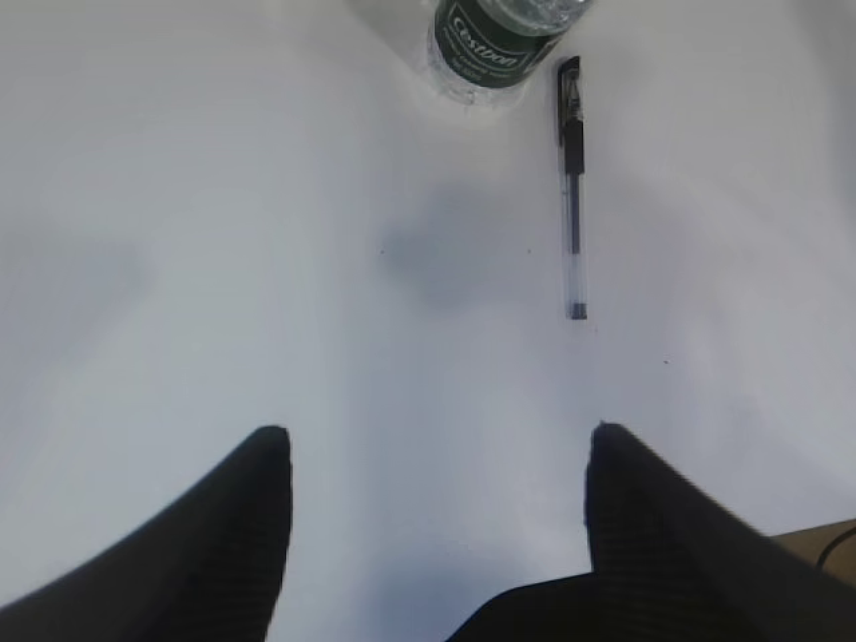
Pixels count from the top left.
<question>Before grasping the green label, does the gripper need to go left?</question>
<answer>no</answer>
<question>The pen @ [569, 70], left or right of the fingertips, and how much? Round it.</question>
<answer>right: 3 inches</answer>
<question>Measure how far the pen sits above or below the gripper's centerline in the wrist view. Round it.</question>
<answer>up: 2 inches</answer>
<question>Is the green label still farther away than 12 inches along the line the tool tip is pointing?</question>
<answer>no</answer>
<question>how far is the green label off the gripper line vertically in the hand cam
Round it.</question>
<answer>up: 3 inches</answer>
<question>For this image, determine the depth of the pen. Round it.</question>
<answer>15 inches</answer>
